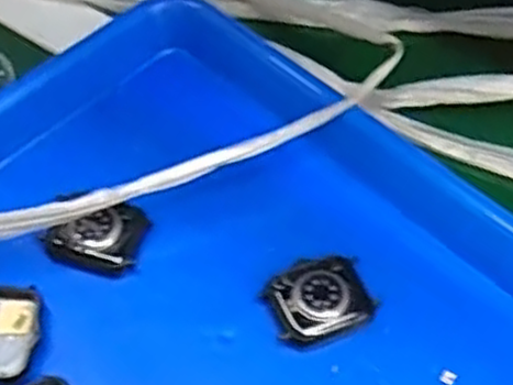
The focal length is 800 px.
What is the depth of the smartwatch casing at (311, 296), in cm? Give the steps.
Edge pixels: (274, 321), (361, 278)
Real size ~ 4.3 cm
Apparent size = sqrt((361 - 274)**2 + (321 - 278)**2) = 97 px
Depth = focal length * real size / apparent size = 800 * 4.3 / 97 = 35.5 cm
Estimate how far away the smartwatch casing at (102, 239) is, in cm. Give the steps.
Edge pixels: (49, 256), (149, 221)
Real size ~ 4.9 cm
Apparent size = sqrt((149 - 49)**2 + (256 - 221)**2) = 106 px
Depth = focal length * real size / apparent size = 800 * 4.9 / 106 = 37.0 cm
